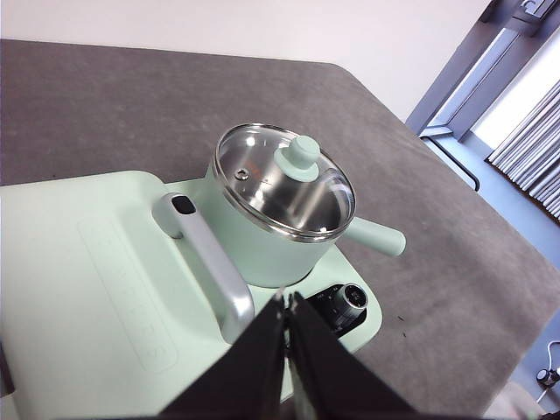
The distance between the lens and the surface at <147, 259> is 337 millimetres.
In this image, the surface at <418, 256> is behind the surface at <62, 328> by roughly 386 millimetres.
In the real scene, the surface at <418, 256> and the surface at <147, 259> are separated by 469 millimetres, point to point.
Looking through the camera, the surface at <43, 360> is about 258 millimetres away.
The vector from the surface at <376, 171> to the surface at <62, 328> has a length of 643 millimetres.
